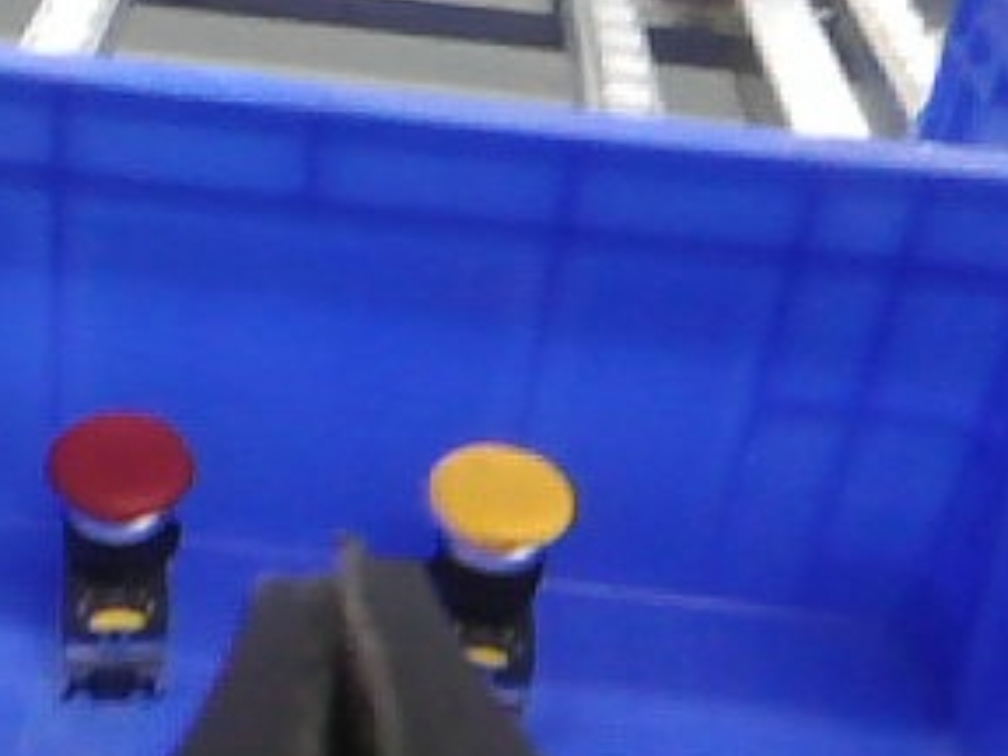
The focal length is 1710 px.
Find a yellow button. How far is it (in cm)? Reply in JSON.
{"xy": [502, 498], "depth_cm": 43.1}
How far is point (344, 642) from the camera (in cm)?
10.1
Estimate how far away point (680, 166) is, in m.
0.440
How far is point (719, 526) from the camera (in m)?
0.494
